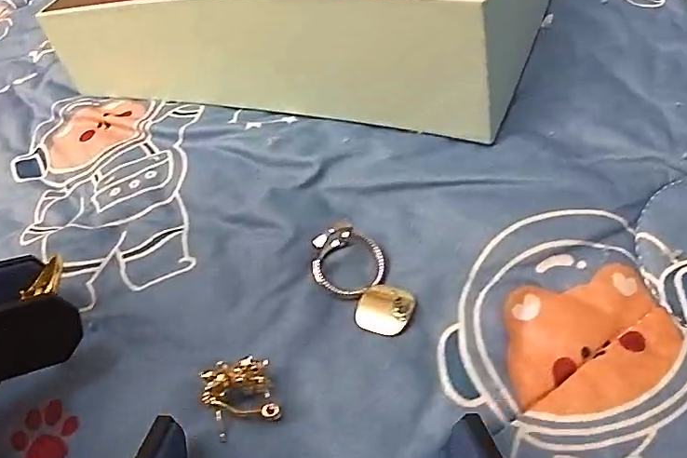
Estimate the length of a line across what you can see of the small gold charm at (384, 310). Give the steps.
Real size ≈ 1.5 cm
Edges: (356, 302), (412, 319)
Apparent size = sqrt((412 - 356)^2 + (319 - 302)^2) = 59 px
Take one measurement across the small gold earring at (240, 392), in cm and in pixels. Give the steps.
Real size ≈ 1.7 cm
Edges: (208, 406), (269, 381)
Apparent size = sqrt((269 - 208)^2 + (406 - 381)^2) = 66 px
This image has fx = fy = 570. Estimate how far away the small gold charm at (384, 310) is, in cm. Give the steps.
Depth = focal length * real size / apparent size = 570 * 1.5 / 59 = 14.5 cm
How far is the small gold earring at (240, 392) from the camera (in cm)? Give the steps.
Depth = focal length * real size / apparent size = 570 * 1.7 / 66 = 14.7 cm
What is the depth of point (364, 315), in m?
0.145
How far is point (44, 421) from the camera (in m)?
0.140
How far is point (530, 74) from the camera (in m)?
0.188
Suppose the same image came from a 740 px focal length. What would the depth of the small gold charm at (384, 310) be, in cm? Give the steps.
Depth = focal length * real size / apparent size = 740 * 1.5 / 59 = 18.8 cm
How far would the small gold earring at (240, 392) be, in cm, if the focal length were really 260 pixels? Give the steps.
Depth = focal length * real size / apparent size = 260 * 1.7 / 66 = 6.7 cm
